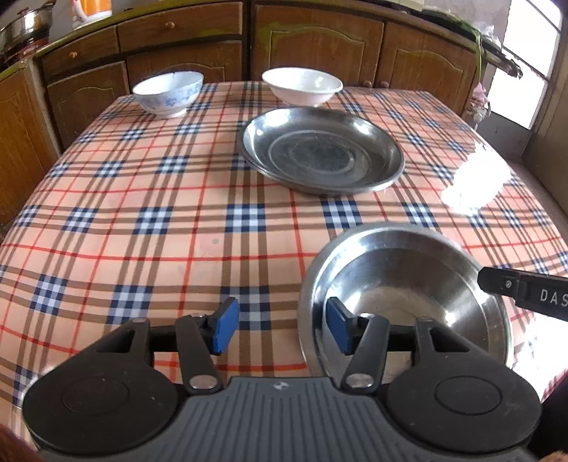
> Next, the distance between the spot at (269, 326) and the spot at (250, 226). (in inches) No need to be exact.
4
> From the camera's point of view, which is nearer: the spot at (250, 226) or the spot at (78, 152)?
spot at (250, 226)
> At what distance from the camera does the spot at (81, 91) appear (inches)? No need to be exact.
24
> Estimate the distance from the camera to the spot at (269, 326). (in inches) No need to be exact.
8
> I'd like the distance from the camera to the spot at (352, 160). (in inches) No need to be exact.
13
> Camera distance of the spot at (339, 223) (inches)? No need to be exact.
11
